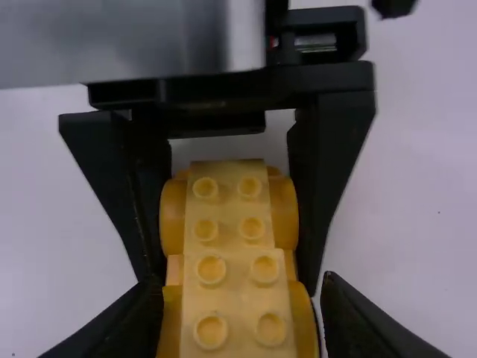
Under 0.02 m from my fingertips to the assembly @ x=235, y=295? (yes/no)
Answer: Yes.
